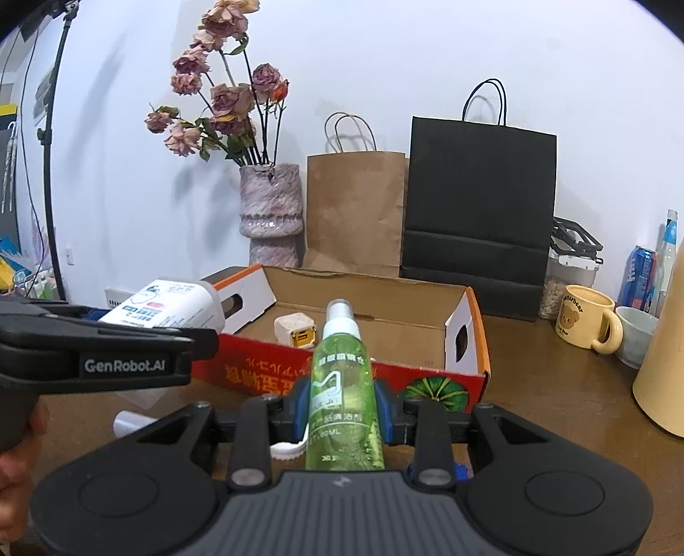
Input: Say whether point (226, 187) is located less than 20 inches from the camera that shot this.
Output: No
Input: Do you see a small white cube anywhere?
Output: Yes
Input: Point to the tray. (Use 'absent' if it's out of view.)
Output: (428, 371)
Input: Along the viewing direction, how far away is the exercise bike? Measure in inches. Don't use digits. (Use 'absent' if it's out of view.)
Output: absent
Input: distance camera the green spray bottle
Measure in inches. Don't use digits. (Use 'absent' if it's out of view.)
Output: Five inches
